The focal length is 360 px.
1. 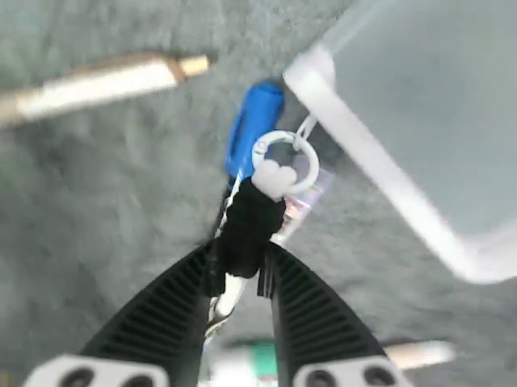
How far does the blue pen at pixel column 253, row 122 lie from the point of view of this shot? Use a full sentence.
In this image, the depth of the blue pen at pixel column 253, row 122 is roughly 14.6 centimeters.
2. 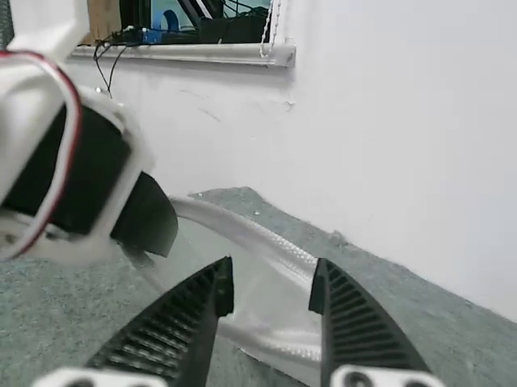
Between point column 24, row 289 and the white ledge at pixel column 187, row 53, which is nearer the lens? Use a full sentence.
Of the white ledge at pixel column 187, row 53 and point column 24, row 289, nearest the camera position is point column 24, row 289.
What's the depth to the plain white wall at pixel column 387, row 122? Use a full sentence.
The camera's distance to the plain white wall at pixel column 387, row 122 comes out to 47.3 centimeters.
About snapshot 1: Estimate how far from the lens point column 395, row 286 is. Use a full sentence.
Judging by eye, point column 395, row 286 is 19.1 centimeters from the camera.
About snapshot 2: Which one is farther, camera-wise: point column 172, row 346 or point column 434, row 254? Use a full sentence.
Comparing point column 172, row 346 with point column 434, row 254, the object at greater depth is point column 434, row 254.
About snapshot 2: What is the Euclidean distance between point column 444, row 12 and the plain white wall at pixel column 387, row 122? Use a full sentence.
The 3D distance between point column 444, row 12 and the plain white wall at pixel column 387, row 122 comes to 13.3 centimeters.
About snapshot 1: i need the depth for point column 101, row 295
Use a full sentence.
Point column 101, row 295 has a depth from the camera of 19.9 centimeters.
